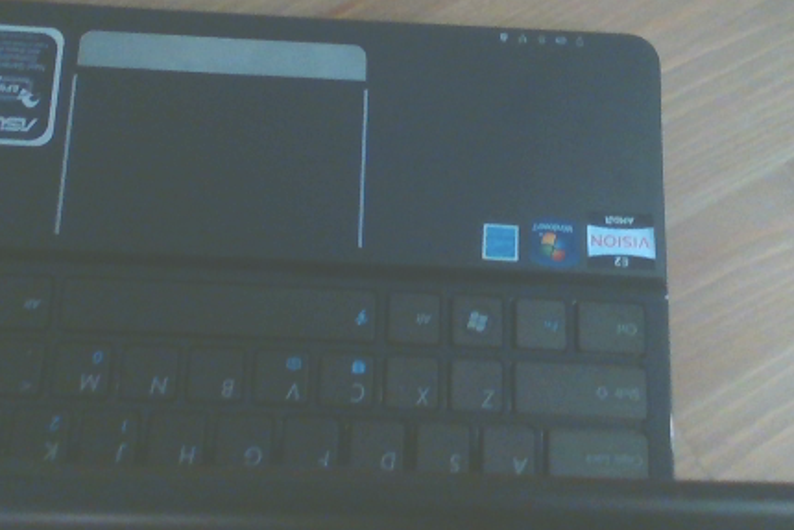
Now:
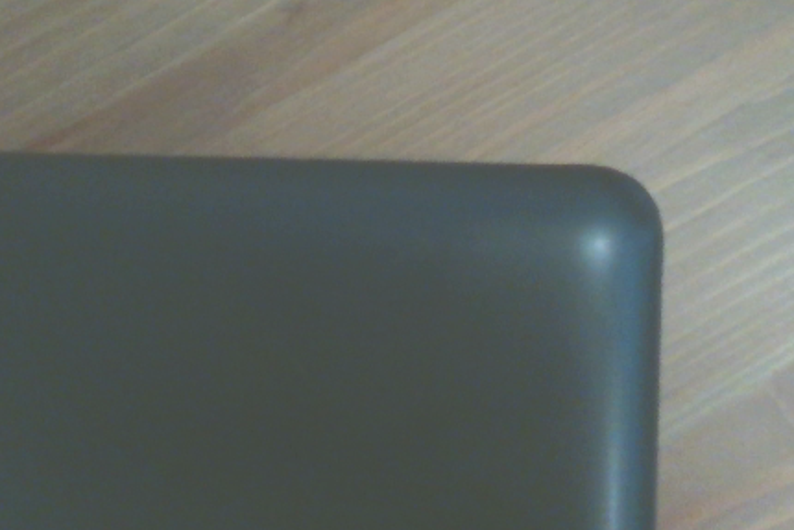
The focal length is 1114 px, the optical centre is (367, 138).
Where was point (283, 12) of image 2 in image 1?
out of view
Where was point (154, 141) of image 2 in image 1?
[409, 7]
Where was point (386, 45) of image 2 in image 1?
out of view
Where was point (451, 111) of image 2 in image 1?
out of view
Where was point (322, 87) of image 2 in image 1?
out of view
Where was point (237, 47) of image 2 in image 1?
out of view
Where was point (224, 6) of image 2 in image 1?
out of view
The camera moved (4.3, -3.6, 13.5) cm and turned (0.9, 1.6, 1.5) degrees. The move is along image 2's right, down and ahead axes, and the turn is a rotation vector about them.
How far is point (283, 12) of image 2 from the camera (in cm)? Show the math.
Same point in image 1: out of view, so can't triangulate
Depth by eye ≈ 22.0 cm
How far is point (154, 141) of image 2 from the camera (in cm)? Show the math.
Same point in image 1: (409, 7)
Lens distortion: small
With the camera's turn undone = (409, 7) rotated by (-0.9, -1.6, -1.5) degrees = (375, 24)
Parallax in x = 375 − 154 = 221 px
Pixels from centre = 375 − 367 = 8 px
Depth = (focal length × move right − pixels from centre × move ahead) / parallax = (1114 × 4.3 − 8 × 13.5) / 221 = (4790.2 − 108) / 221 = 4682.2 / 221 = 21.2 cm
